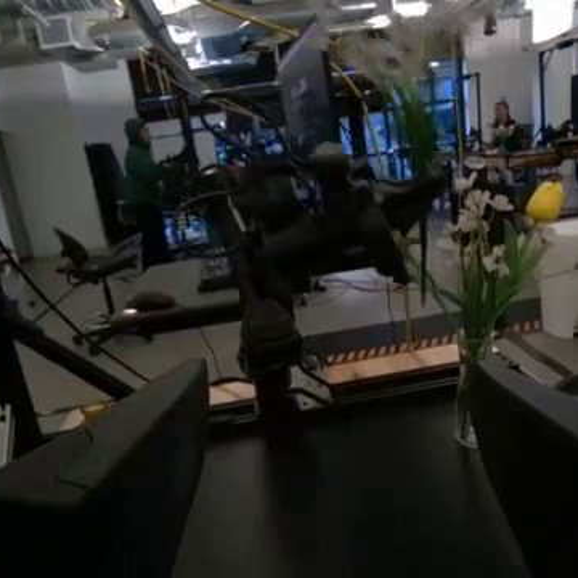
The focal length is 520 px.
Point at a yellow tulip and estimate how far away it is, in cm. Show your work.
Pixel: (545, 201)
Endpoints: (540, 221), (549, 182)
Size in pixels = sqrt((549 - 540)^2 + (221 - 182)^2) = 40 px
Real size: about 4.6 cm
Depth = focal length * real size / size in pixels = 520 * 4.6 / 40 = 59.8 cm
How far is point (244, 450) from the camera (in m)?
0.716
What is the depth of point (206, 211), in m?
0.796
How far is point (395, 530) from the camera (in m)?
0.533
